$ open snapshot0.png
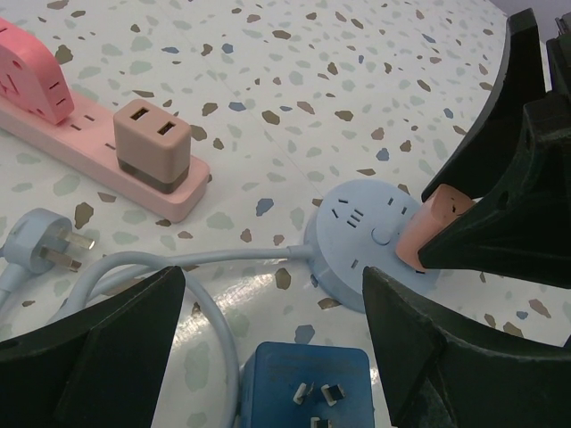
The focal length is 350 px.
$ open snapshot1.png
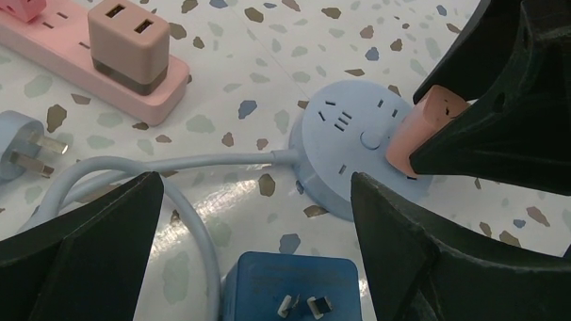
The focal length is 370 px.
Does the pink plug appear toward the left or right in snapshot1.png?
Right
